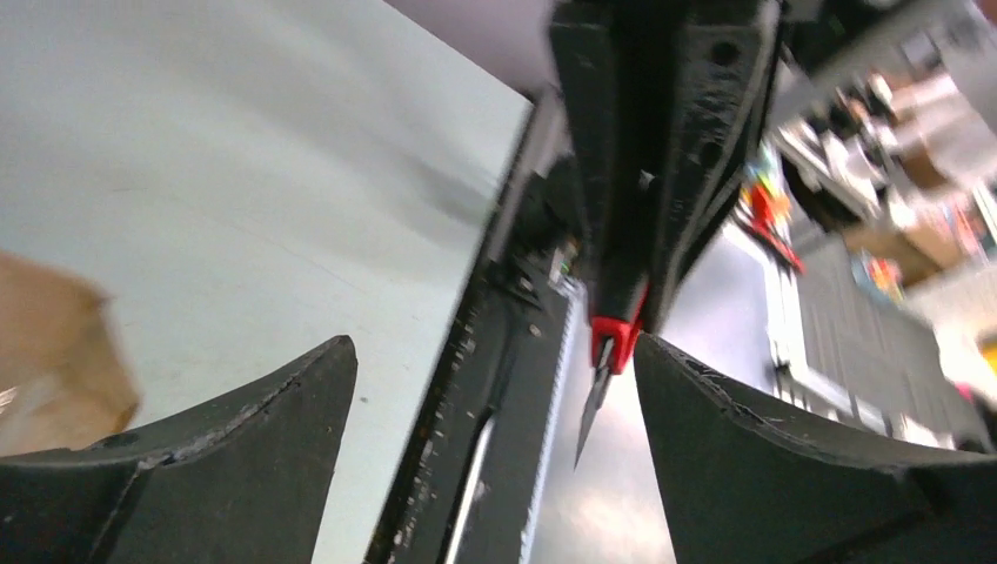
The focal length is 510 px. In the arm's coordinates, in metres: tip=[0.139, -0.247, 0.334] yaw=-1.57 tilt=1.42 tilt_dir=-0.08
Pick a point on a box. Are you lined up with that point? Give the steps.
Box: pixel (67, 387)
Spot straight below the gripper: (302, 486)
Error right in the picture ≈ -0.132 m
Error up in the picture ≈ 0.013 m
Picture right, in the arm's axes = (cos(yaw), sin(yaw)) = (cos(-1.57), sin(-1.57)) = (0.001, -1.000)
Picture up, in the arm's axes = (-sin(yaw), cos(yaw)) = (1.000, 0.001)
Move = error right * picture right + error up * picture up = -0.132 * (0.001, -1.000) + 0.013 * (1.000, 0.001) = (0.013, 0.132) m
New position = tip + move = (0.139, -0.247) + (0.013, 0.132) = (0.152, -0.115) m
Distance to move = sqrt(0.013^2 + 0.132^2) = 0.133 m
Lined up (within 0.02 m)? 0.133 >= 0.02, so no
